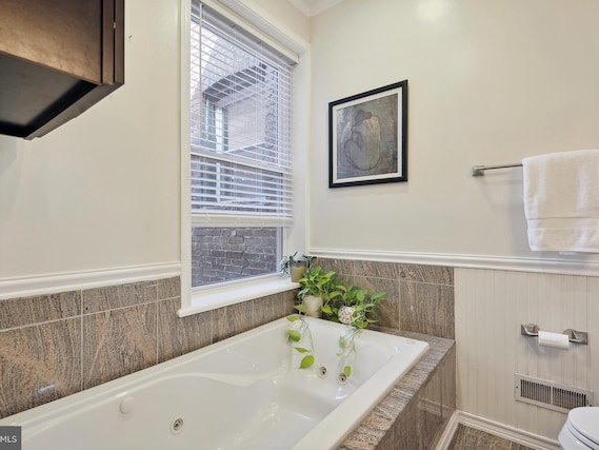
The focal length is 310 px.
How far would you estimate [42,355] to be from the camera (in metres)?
1.04

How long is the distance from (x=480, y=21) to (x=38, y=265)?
7.78 ft

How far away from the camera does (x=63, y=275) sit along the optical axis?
3.63ft

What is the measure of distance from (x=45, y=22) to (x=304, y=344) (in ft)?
5.89

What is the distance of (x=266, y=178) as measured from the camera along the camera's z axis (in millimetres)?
2245

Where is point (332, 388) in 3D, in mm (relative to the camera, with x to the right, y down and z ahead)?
(179, 916, 1737)

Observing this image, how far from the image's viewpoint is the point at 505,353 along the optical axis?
1665 mm

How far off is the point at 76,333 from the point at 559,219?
207 centimetres

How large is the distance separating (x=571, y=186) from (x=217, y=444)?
1.94 meters

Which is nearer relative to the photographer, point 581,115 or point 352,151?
point 581,115

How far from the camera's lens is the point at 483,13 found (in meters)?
1.70

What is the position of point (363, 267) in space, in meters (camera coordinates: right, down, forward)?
(0.43, 0.28, 2.09)

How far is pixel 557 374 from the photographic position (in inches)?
60.7

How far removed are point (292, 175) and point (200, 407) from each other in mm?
1640

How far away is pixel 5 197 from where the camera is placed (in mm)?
994

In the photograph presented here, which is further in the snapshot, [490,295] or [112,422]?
[490,295]

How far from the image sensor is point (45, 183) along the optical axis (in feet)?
3.53

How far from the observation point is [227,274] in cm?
203

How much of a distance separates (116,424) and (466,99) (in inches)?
87.8

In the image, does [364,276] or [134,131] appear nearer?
[134,131]

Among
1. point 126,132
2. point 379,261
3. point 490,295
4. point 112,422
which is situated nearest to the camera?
point 112,422

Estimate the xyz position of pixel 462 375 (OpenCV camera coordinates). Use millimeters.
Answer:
(921, 854, 1790)

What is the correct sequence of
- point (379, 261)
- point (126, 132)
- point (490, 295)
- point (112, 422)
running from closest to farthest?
point (112, 422), point (126, 132), point (490, 295), point (379, 261)
